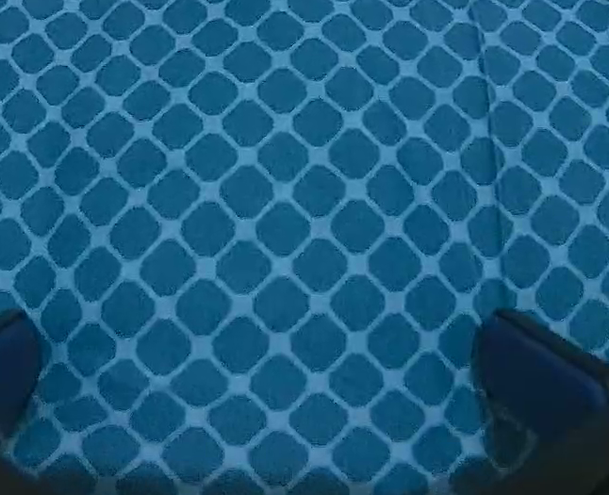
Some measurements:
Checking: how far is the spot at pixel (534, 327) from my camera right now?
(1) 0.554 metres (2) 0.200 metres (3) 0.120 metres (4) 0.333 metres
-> (3) 0.120 metres
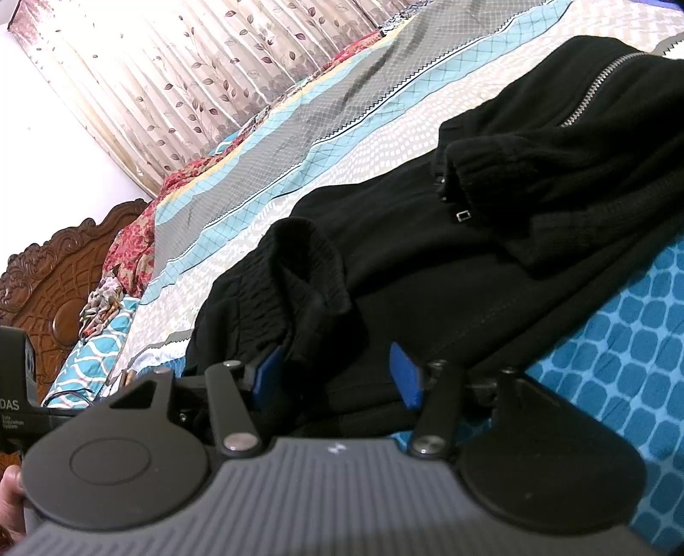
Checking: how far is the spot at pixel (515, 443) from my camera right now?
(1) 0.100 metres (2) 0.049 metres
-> (2) 0.049 metres
